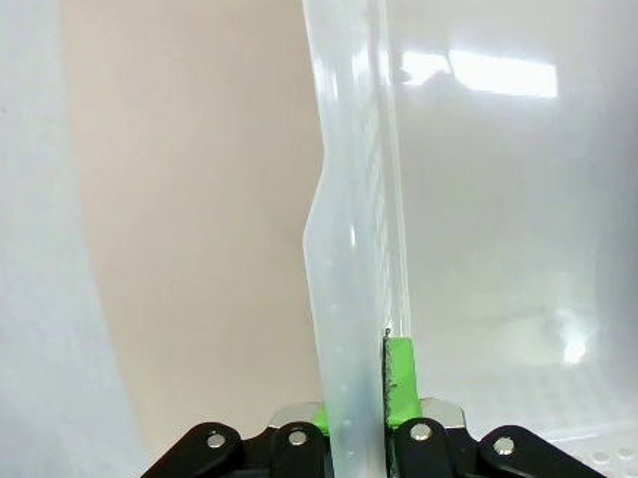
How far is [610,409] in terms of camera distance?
223 mm

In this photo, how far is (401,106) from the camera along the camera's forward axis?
208 millimetres

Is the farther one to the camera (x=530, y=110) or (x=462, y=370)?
(x=462, y=370)

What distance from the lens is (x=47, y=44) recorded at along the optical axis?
4.374ft

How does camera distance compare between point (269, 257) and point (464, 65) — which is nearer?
point (464, 65)

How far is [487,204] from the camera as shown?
0.214m

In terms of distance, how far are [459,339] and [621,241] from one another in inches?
3.34

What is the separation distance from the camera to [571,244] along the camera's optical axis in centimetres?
20.9

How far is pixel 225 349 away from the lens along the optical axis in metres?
0.291

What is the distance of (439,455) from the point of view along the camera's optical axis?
100mm

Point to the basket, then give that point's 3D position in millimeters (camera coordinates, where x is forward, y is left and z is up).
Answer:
(348,242), at (121, -7, -1)

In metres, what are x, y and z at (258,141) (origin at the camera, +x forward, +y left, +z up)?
(0.244, 0.028, 0.045)

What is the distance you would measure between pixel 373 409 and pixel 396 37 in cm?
14.4

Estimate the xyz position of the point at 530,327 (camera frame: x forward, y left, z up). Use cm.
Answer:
(22.4, -9.4, -4.0)

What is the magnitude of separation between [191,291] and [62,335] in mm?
1642

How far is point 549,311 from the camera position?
220mm

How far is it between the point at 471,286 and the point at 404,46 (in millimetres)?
106
